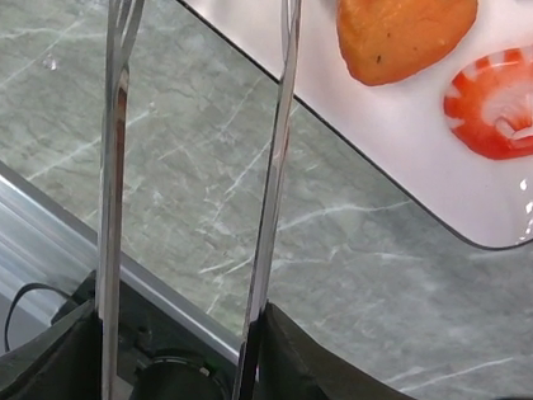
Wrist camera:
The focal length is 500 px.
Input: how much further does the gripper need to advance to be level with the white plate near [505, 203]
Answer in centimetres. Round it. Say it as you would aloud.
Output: eight centimetres
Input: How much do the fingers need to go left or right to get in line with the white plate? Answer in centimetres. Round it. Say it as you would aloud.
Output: right by fourteen centimetres
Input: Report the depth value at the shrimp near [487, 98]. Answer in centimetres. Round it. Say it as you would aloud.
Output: twenty centimetres
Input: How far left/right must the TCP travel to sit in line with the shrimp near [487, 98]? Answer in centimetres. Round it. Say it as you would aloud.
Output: right by twelve centimetres
